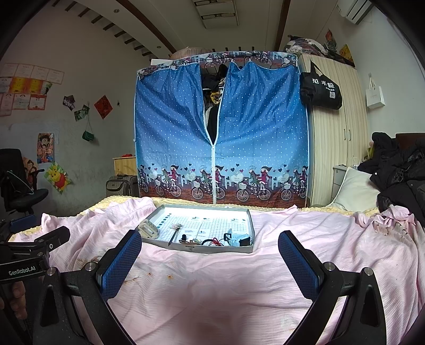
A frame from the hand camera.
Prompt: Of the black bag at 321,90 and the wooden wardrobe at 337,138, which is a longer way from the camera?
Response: That's the wooden wardrobe.

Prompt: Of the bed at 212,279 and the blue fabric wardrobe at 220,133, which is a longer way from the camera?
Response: That's the blue fabric wardrobe.

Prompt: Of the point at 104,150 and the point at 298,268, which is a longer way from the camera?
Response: That's the point at 104,150.

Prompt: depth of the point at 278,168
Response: Its depth is about 115.8 cm.

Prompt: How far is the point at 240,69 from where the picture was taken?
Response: The depth is 110.2 cm.

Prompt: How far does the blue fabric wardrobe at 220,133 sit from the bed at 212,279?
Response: ~112.1 cm

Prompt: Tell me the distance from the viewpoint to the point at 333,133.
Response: Close to 104.7 cm.

